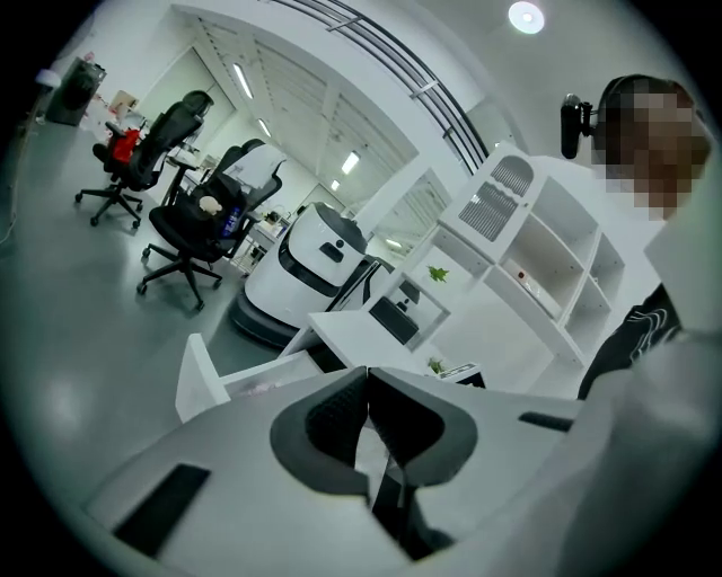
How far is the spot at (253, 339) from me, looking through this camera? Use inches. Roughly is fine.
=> About 38 inches.
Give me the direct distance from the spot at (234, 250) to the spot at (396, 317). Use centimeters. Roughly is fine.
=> About 106 centimeters.
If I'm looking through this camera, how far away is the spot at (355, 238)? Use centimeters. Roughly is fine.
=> About 109 centimeters.
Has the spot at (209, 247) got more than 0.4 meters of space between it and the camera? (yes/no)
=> Yes.
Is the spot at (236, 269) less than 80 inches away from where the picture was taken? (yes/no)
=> Yes.
